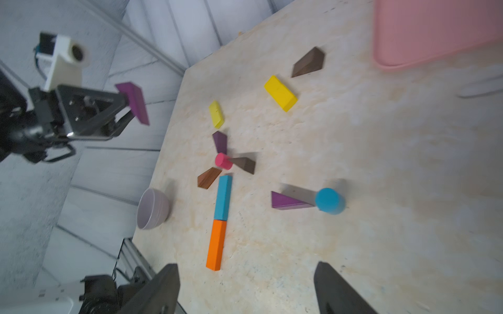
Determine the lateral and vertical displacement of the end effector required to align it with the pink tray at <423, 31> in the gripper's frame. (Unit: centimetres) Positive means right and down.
22, -13
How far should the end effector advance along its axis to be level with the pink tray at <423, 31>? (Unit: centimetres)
21
